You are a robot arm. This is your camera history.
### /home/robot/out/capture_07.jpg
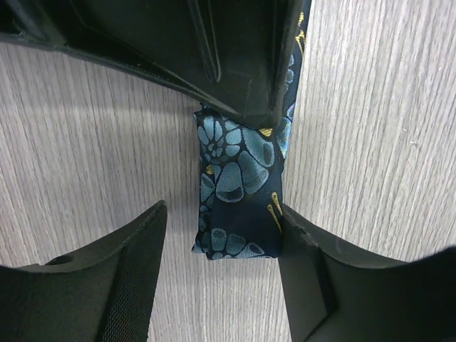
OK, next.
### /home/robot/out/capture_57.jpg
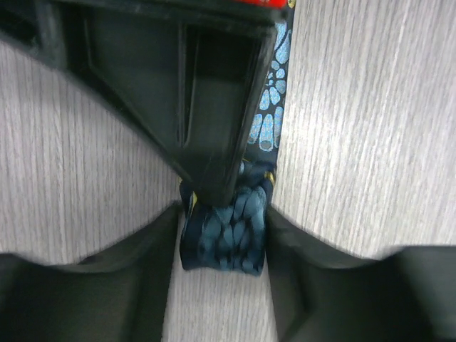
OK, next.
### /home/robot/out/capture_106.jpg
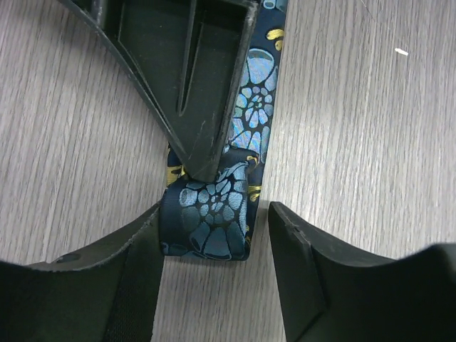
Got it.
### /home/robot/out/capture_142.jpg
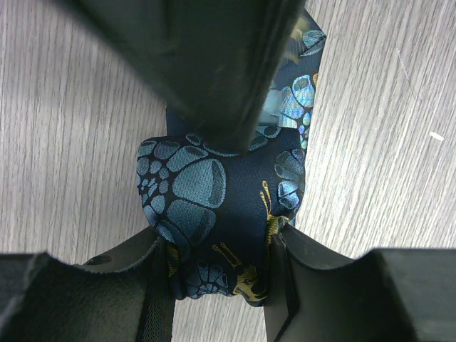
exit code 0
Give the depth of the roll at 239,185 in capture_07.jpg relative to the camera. approx. 11.5 cm
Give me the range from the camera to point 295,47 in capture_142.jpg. approx. 13.7 cm
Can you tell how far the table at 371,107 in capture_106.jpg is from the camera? approx. 16.7 cm
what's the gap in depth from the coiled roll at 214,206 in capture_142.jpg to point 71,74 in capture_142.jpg approx. 5.2 cm
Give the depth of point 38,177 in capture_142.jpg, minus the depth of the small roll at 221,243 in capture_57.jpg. 3.4 cm
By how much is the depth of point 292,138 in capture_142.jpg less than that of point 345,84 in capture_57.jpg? 3.2 cm
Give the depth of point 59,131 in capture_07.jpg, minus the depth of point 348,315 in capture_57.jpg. 8.4 cm
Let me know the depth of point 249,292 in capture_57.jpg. approx. 16.4 cm
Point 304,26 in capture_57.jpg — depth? approx. 13.4 cm
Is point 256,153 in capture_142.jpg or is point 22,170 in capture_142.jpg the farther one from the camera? point 22,170 in capture_142.jpg
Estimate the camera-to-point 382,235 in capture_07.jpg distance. approx. 15.9 cm
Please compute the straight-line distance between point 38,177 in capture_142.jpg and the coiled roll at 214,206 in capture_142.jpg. approx. 11.7 cm
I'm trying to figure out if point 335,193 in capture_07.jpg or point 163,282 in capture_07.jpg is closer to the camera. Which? point 335,193 in capture_07.jpg
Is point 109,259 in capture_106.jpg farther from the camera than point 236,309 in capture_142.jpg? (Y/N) N
